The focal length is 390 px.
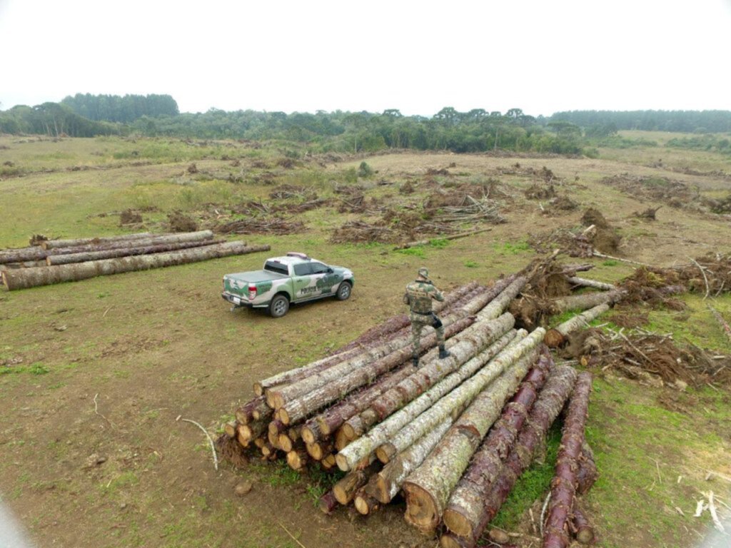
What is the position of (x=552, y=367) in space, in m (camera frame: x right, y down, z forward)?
(4.28, 2.14, 9.00)

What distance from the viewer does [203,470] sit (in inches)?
256

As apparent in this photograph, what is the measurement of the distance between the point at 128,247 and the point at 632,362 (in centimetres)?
2013

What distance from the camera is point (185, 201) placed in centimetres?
3014

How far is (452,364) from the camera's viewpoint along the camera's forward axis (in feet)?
25.9

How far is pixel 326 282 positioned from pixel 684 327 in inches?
445

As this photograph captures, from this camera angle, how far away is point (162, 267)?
17938 millimetres

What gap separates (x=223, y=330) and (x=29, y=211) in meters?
24.0

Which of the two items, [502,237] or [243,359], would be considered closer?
[243,359]

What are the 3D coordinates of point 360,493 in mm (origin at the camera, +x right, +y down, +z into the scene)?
(-64, 3026, 5406)

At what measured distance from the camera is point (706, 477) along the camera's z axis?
6430 mm

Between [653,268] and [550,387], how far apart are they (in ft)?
38.7

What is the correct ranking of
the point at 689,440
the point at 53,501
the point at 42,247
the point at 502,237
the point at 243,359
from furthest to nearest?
the point at 502,237 > the point at 42,247 > the point at 243,359 > the point at 689,440 > the point at 53,501

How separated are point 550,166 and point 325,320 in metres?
54.4

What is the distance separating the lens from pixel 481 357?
8461 millimetres

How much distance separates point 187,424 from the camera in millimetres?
7555

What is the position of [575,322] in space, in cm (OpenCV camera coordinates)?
(613, 143, 1147)

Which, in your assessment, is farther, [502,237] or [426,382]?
[502,237]

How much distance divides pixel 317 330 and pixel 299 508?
20.8 feet

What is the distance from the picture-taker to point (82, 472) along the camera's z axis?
6359 millimetres

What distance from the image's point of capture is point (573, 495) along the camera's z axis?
221 inches

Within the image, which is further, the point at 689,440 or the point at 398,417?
the point at 689,440

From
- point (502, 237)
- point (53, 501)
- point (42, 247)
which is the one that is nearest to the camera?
point (53, 501)
